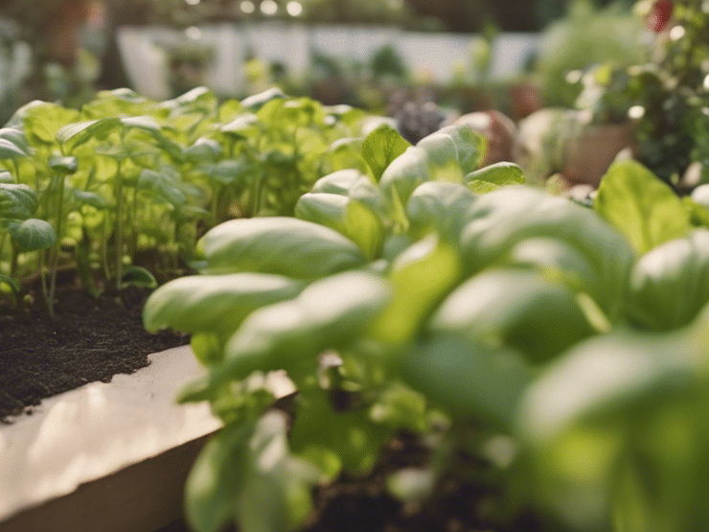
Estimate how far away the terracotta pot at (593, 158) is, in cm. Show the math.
Edge pixels: (630, 123), (572, 182)
Actual size ≈ 31.8 cm
Apparent size = √((630 − 572)² + (182 − 123)²) = 83 px
Focal length ≈ 800 px
Depth = focal length × actual size / apparent size = 800 × 31.8 / 83 = 306.5 cm
